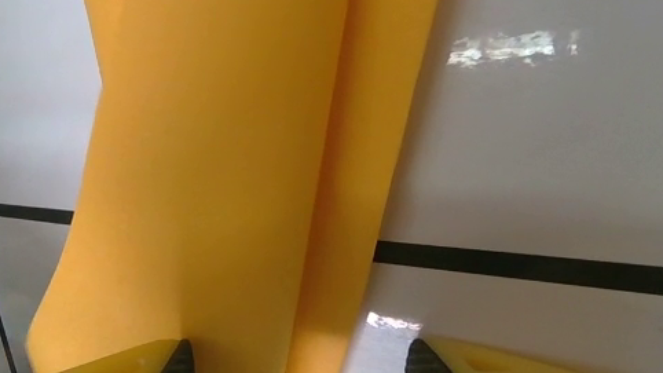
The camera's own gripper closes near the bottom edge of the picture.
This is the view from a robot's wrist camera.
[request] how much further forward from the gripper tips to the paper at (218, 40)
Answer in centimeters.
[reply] 1cm.
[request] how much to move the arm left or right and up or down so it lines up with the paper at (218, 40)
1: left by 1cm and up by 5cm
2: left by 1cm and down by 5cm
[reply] 1
